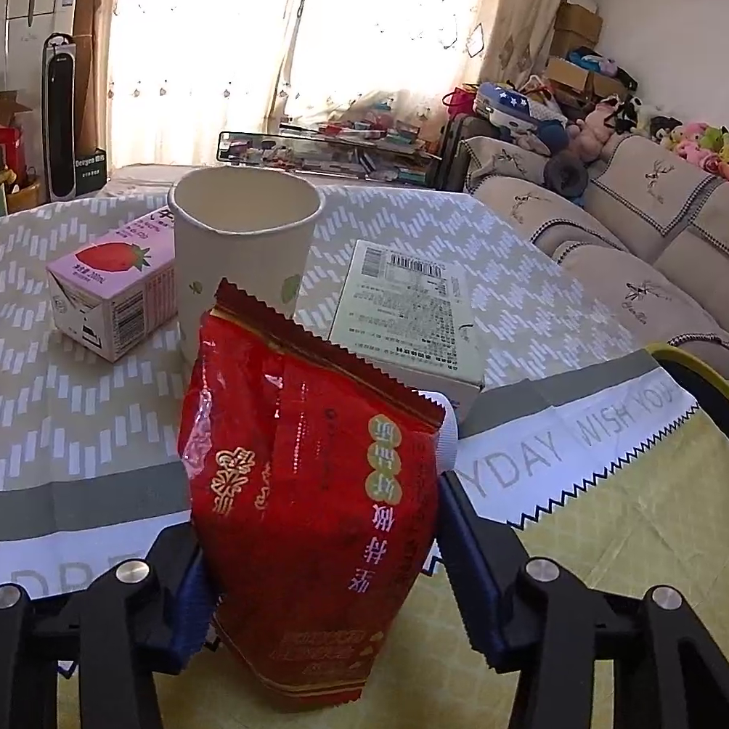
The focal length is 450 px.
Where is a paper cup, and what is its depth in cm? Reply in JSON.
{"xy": [243, 201], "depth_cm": 19.1}
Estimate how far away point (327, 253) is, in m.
0.320
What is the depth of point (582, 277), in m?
1.308
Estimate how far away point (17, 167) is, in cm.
155.2
